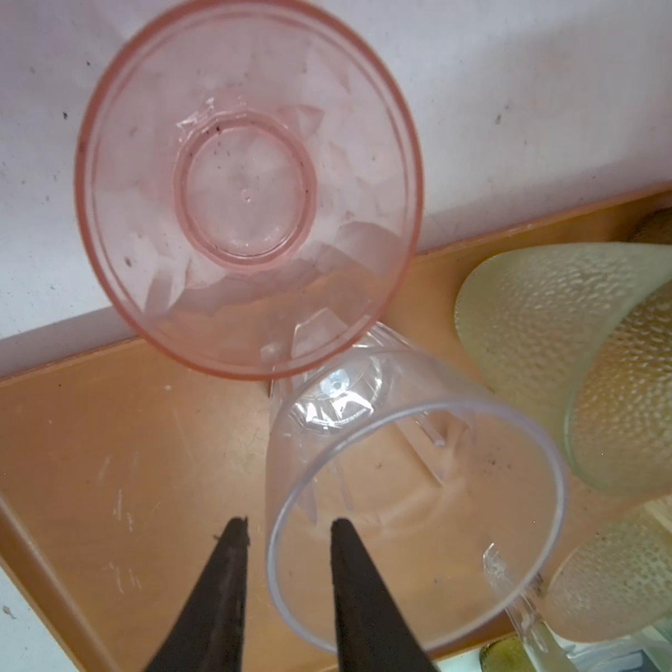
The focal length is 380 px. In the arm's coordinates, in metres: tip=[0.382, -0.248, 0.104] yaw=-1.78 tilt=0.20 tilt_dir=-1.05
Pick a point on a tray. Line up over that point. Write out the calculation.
Tray: at (97, 460)
Spot straight below the gripper: (285, 548)
Gap right in the picture ≈ -0.077 m
Gap up in the picture ≈ -0.034 m, ignoring height (the point only appears above the landing spot because of the viewpoint)
Picture right, in the arm's axes = (cos(yaw), sin(yaw)) = (cos(-1.78), sin(-1.78)) = (-0.208, -0.978)
Picture up, in the arm's axes = (-sin(yaw), cos(yaw)) = (0.978, -0.208)
Move = gap right · picture right + gap up · picture up = -0.077 · (-0.208, -0.978) + (-0.034) · (0.978, -0.208) = (-0.017, 0.082) m
Goal = tip + move = (0.382, -0.248) + (-0.017, 0.082) = (0.365, -0.166) m
Length of the move = √((-0.017)² + 0.082²) = 0.084 m
Lined up to begin with (within 0.02 m)? 0.084 ≥ 0.02, so no
